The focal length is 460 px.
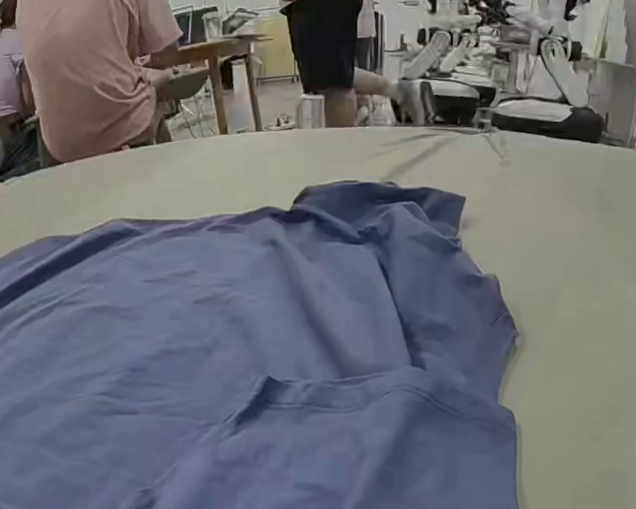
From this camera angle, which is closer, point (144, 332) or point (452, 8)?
point (144, 332)

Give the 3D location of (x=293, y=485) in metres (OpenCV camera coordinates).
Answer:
(-0.016, 0.114, 0.211)

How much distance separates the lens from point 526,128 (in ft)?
8.695

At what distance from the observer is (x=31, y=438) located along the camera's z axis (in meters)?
0.261

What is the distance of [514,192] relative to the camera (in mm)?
602

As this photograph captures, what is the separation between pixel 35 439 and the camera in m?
0.260

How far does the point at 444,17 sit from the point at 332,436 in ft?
12.296

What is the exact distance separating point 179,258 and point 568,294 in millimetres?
373

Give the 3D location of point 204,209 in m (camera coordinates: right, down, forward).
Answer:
(-0.152, -0.064, 0.619)

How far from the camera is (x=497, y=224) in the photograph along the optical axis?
499 millimetres

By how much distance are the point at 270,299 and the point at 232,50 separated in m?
2.008

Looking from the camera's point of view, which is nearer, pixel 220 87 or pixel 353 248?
pixel 353 248

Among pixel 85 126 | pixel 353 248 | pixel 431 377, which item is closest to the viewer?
pixel 431 377

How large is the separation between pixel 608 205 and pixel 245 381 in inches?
21.46

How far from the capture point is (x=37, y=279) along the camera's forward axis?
484 mm

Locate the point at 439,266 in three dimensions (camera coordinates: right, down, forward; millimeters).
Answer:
(97, 8, 362)

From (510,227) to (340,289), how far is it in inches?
9.42

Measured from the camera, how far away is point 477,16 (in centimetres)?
317.2

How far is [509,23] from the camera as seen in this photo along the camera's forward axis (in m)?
2.826

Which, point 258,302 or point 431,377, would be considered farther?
point 258,302

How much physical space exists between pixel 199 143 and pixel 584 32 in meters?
2.780

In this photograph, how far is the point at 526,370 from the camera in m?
0.277

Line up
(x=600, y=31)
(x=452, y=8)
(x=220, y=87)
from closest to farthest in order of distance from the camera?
(x=220, y=87)
(x=600, y=31)
(x=452, y=8)
